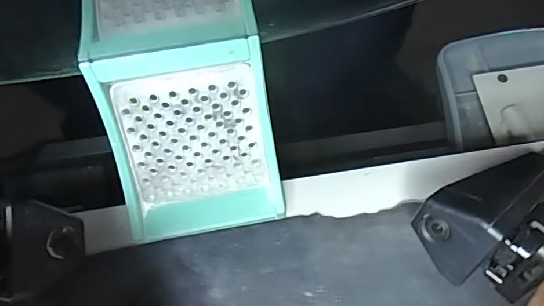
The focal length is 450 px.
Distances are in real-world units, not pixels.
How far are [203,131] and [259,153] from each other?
0.098 ft

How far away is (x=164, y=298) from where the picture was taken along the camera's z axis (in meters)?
0.212

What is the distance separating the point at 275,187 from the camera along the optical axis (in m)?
0.222

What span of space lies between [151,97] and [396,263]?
138mm

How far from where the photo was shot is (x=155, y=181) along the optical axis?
223 mm

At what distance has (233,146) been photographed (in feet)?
0.721

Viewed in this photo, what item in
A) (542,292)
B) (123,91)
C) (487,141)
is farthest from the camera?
(487,141)

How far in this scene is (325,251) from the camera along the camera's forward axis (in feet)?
0.717

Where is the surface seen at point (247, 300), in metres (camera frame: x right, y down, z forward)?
(-0.011, 0.069, 0.210)

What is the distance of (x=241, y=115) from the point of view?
21.4 cm

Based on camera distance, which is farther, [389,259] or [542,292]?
[389,259]

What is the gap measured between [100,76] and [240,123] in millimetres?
66

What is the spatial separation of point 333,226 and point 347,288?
0.030 meters

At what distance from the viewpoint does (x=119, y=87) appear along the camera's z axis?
20.1 cm

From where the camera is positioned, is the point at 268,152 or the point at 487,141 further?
the point at 487,141

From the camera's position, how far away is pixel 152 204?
226 millimetres

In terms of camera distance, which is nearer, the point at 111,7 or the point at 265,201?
the point at 111,7

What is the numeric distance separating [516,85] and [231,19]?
0.816 feet

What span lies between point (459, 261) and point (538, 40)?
0.295 m

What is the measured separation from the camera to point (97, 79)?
0.191 metres

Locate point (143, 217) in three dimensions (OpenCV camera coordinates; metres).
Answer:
(-0.064, 0.032, 0.224)

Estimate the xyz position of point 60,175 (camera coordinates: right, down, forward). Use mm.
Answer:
(-178, 19, 379)

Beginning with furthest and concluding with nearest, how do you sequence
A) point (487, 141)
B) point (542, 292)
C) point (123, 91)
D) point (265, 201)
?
point (487, 141), point (265, 201), point (123, 91), point (542, 292)
